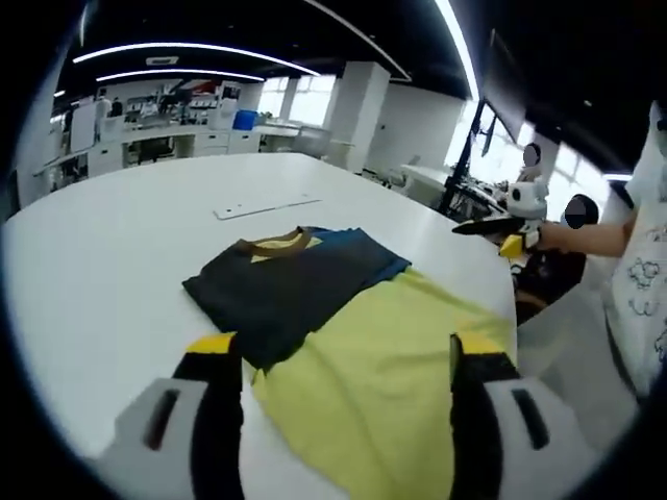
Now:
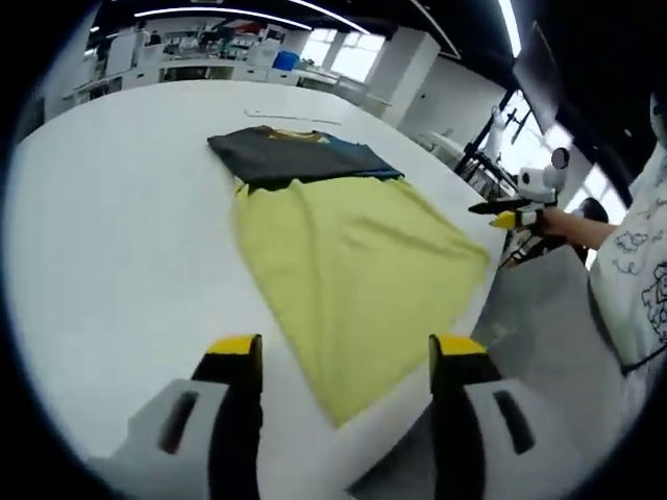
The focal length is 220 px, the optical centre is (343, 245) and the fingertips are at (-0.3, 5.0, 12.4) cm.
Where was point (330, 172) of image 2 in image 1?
[340, 299]
